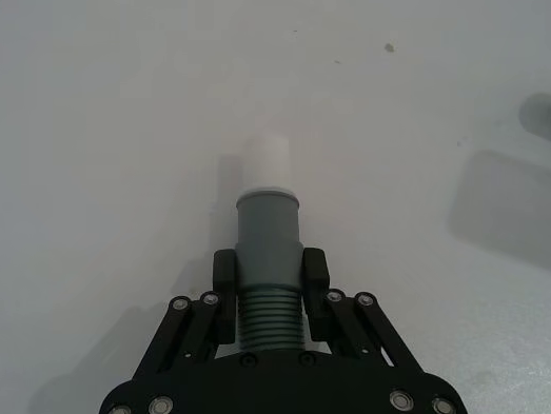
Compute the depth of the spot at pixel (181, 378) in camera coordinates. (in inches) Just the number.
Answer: 4.0
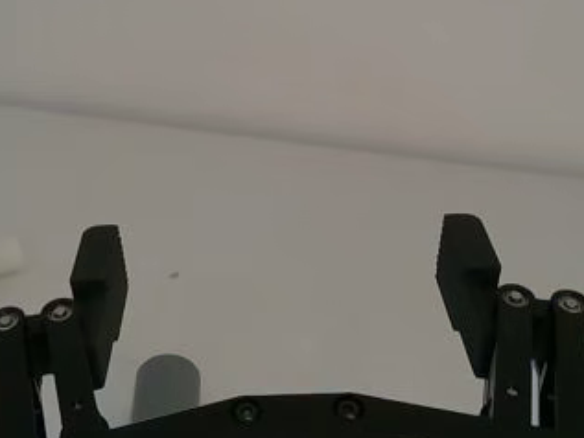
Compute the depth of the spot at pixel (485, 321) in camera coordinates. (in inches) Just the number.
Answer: 6.1
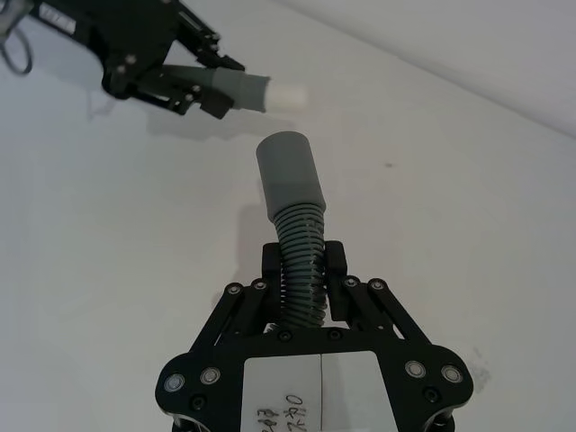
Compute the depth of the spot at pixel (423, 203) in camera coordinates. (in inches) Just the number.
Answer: 11.5
